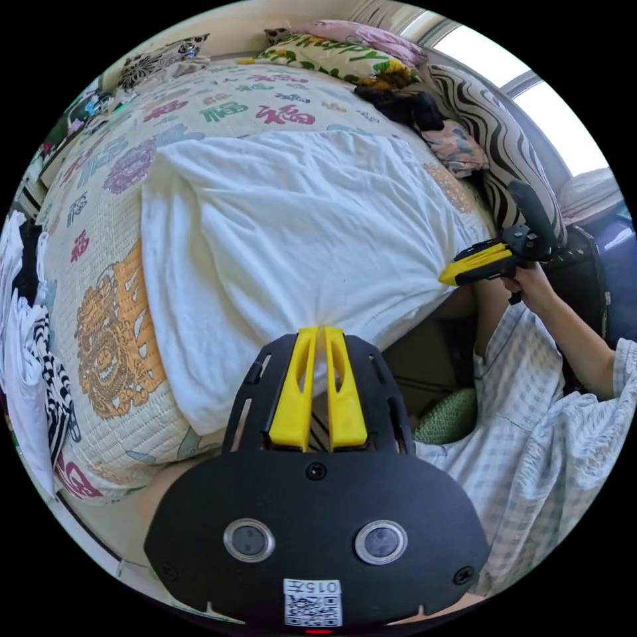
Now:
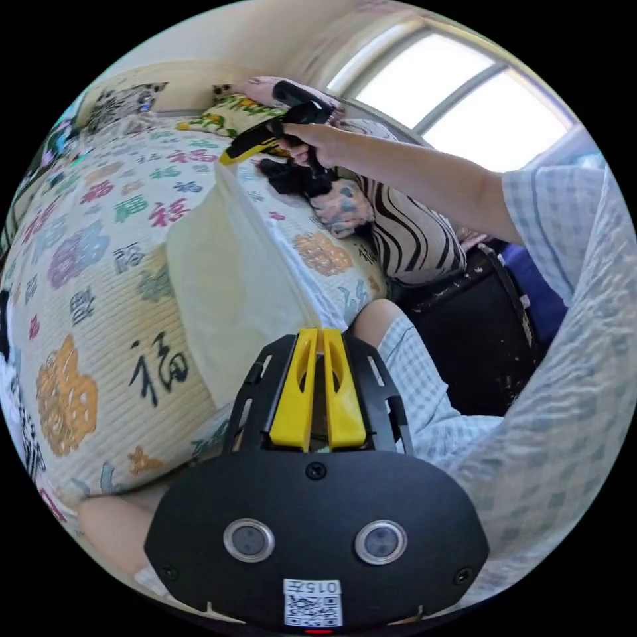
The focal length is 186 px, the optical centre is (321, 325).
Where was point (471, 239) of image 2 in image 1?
[566, 215]
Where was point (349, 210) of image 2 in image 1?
[466, 152]
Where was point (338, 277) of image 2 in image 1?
[468, 217]
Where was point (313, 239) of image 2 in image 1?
[438, 172]
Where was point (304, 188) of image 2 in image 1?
[414, 120]
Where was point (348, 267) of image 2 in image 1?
[472, 210]
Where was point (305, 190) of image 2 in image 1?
[415, 123]
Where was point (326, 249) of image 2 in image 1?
[451, 184]
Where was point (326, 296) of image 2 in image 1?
[466, 232]
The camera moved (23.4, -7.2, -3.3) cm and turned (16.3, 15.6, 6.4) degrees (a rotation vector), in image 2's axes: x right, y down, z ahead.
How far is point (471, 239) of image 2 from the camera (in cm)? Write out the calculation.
Same point in image 1: (566, 215)
Lens distortion: too large to triangulate
Depth ≈ 84.7 cm
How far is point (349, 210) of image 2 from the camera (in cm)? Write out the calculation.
Same point in image 1: (466, 152)
Lens distortion: too large to triangulate
Depth ≈ 76.0 cm
